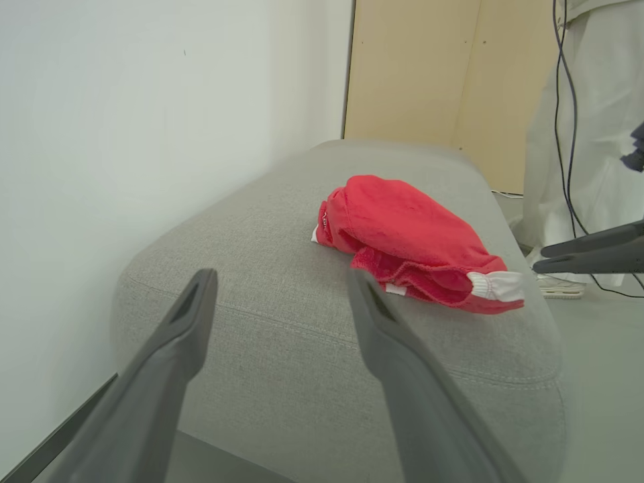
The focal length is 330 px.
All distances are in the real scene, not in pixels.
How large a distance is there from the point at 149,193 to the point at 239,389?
396 mm

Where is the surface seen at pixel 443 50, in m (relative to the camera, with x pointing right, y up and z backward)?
(0.617, 0.972, -1.685)

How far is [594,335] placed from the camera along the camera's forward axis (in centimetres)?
84.9

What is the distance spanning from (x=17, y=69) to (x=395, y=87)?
176.8cm

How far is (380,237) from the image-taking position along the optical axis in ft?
1.055

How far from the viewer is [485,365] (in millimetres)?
299

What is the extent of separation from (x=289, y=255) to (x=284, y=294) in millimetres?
62

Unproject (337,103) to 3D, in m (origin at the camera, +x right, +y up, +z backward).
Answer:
(0.068, 0.647, -1.531)

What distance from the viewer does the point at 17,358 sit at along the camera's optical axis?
386 mm

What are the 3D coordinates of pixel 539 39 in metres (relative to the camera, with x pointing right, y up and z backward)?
(1.014, 0.940, -1.556)

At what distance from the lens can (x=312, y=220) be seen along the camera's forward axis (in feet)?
1.531

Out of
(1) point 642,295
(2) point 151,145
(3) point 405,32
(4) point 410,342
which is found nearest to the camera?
(4) point 410,342

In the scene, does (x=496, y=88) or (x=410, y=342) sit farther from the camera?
(x=496, y=88)

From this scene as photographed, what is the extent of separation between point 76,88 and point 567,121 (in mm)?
1066

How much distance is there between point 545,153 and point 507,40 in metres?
1.012

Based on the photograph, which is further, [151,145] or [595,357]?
[595,357]

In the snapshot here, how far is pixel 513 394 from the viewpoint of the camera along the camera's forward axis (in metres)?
0.290

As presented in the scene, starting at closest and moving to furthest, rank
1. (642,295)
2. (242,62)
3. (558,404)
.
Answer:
1. (558,404)
2. (242,62)
3. (642,295)

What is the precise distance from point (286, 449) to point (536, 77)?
6.299 ft

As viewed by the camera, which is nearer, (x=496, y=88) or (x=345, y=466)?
(x=345, y=466)

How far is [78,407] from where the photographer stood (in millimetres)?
499

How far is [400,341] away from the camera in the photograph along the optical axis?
80 millimetres

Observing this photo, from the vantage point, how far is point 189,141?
2.046ft
